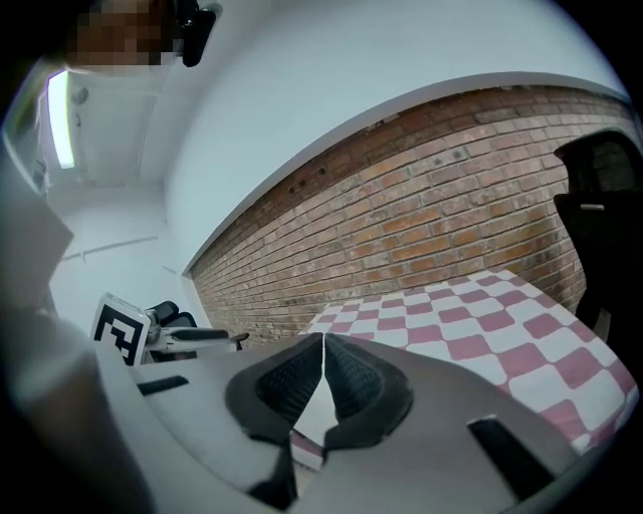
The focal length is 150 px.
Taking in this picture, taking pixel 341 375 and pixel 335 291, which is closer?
pixel 341 375

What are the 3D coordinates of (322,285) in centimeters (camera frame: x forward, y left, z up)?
(77.5, 0.9, -14.5)

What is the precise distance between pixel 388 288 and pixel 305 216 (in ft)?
1.681

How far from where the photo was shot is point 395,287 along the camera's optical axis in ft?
1.974

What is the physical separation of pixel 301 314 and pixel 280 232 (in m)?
0.509

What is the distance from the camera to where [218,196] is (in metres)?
0.855

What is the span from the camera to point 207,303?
1760 mm

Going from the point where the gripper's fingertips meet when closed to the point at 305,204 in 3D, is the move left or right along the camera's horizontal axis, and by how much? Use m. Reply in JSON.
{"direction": "left", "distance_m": 0.080}

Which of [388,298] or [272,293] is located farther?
[272,293]

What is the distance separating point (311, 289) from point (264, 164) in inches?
26.68

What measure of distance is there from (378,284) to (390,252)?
0.151m

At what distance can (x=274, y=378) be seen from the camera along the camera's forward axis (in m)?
0.058

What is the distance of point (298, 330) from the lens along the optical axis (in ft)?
3.079

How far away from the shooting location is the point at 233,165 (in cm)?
72.8

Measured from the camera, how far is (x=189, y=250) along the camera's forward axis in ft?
4.449

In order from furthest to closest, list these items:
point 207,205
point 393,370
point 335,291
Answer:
point 207,205, point 335,291, point 393,370

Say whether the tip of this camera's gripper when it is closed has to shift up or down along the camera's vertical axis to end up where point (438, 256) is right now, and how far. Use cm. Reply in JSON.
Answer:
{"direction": "up", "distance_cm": 5.7}

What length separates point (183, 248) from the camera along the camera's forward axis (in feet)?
4.849

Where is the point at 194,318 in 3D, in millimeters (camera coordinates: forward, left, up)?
(1815, 1977, -936)

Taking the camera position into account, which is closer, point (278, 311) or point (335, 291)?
point (335, 291)

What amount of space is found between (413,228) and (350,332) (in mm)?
443

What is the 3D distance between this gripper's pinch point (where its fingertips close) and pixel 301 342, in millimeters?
17

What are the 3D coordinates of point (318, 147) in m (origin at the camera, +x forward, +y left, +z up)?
(0.532, 0.019, 0.446)

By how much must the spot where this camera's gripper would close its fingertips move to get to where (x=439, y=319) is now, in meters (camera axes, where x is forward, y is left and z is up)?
(0.228, -0.319, -0.115)

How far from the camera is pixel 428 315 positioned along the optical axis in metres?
0.372

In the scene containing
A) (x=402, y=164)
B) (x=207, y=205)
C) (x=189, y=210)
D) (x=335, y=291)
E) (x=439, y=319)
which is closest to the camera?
(x=439, y=319)

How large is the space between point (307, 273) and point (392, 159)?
658 millimetres
